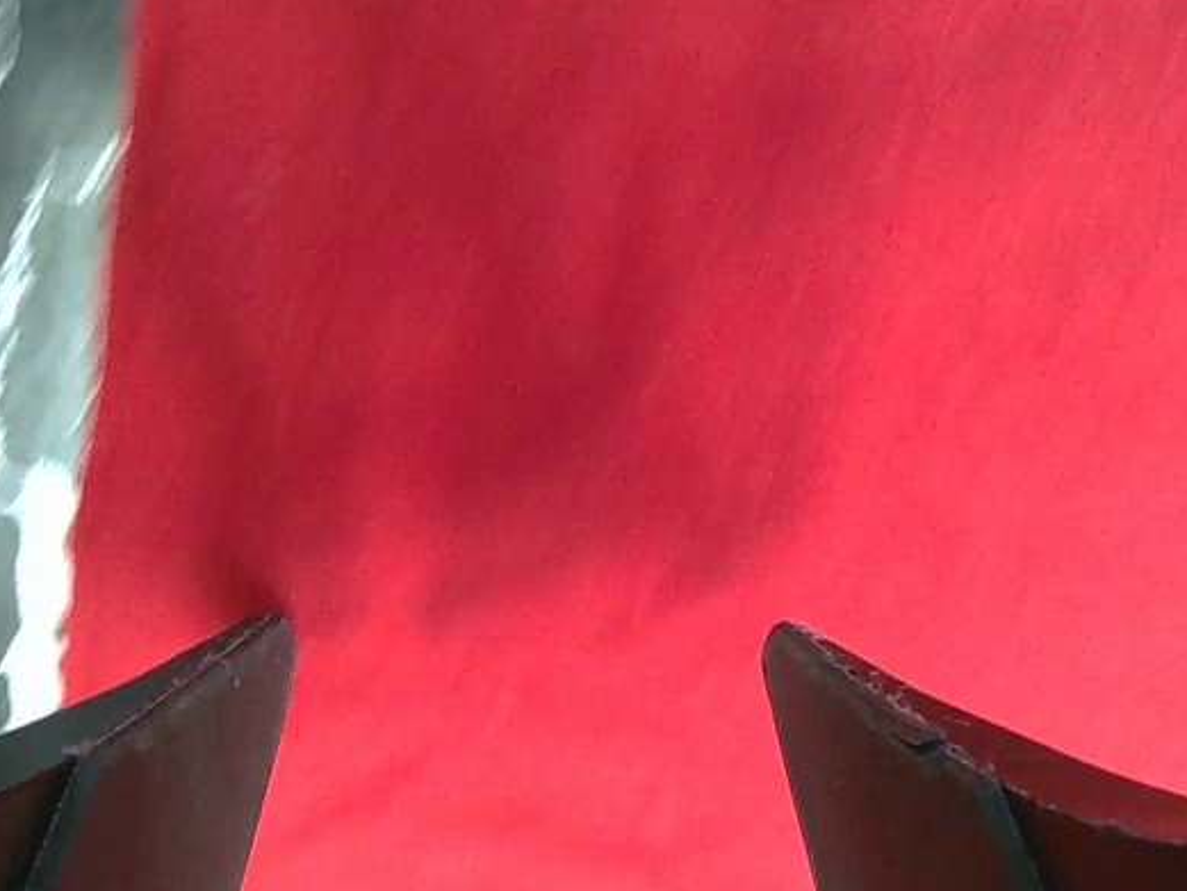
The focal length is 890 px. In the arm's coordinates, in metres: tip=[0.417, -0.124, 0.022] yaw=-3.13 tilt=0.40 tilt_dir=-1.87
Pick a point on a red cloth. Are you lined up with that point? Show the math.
Red cloth: at (577, 331)
Where the gripper would land: (521, 621)
Error right in the image ≈ 0.008 m
Error up in the image ≈ 0.052 m
Image right, in the arm's axes = (cos(yaw), sin(yaw)) = (cos(-3.13), sin(-3.13)) = (-1.000, -0.012)
Image up, in the arm's axes = (-sin(yaw), cos(yaw)) = (0.012, -1.000)
Move = error right · image right + error up · image up = 0.008 · (-1.000, -0.012) + 0.052 · (0.012, -1.000) = (-0.007, -0.052) m
New position = tip + move = (0.417, -0.124) + (-0.007, -0.052) = (0.410, -0.176) m
Length of the move = √((-0.007)² + (-0.052)²) = 0.052 m
Lined up (within 0.02 m)? 0.052 ≥ 0.02, so no
